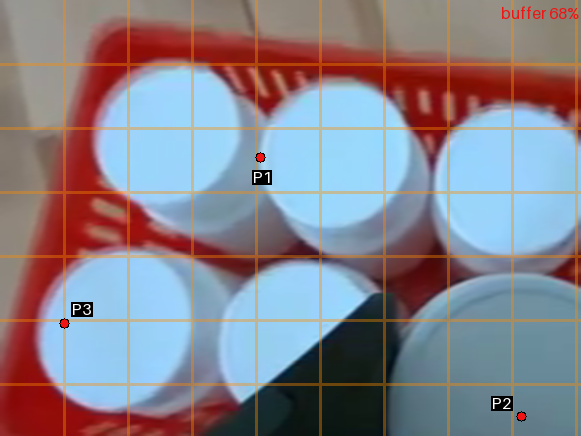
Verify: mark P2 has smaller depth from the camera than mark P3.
yes
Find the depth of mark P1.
The depth of mark P1 is 169 millimetres.
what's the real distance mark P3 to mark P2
As the crow flies, mark P3 to mark P2 is 116 millimetres.
